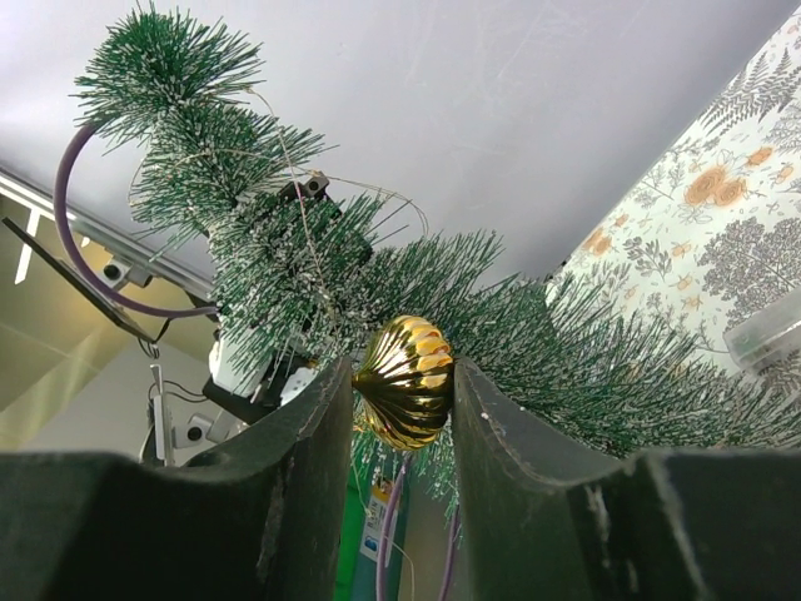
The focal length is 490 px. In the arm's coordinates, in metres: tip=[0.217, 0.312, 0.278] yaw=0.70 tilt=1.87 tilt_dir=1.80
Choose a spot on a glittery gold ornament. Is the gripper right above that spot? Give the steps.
Glittery gold ornament: at (404, 378)
Spot straight below the gripper: (399, 369)
Error right in the image ≈ 0.004 m
Error up in the image ≈ -0.012 m
Image right, in the arm's axes = (cos(yaw), sin(yaw)) = (cos(0.70), sin(0.70)) = (0.765, 0.644)
Image up, in the arm's axes = (-sin(yaw), cos(yaw)) = (-0.644, 0.765)
Move = error right × image right + error up × image up = 0.004 × (0.765, 0.644) + (-0.012) × (-0.644, 0.765) = (0.011, -0.007) m
New position = tip + move = (0.217, 0.312) + (0.011, -0.007) = (0.228, 0.305) m
Length of the move = √(0.011² + (-0.007)²) = 0.013 m
Lined up (within 0.02 m)? 0.013 < 0.02, so yes
